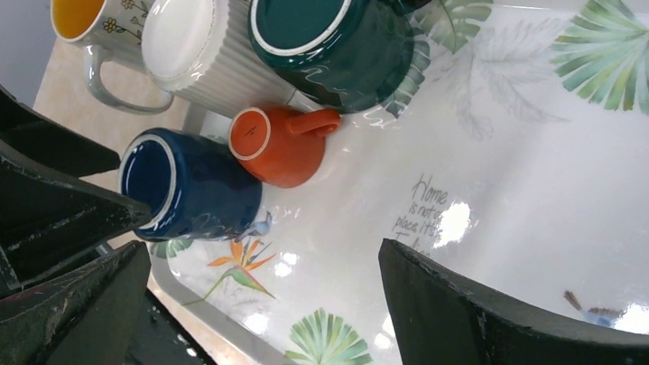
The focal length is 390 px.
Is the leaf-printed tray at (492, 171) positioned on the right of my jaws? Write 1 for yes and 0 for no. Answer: 1
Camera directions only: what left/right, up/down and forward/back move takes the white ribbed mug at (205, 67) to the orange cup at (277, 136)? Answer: 4.7 cm to the right, 4.3 cm down, 1.4 cm forward.
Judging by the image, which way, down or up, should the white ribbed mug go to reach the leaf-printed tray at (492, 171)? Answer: Down.
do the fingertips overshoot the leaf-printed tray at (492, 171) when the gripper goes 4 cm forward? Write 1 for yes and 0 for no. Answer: 0
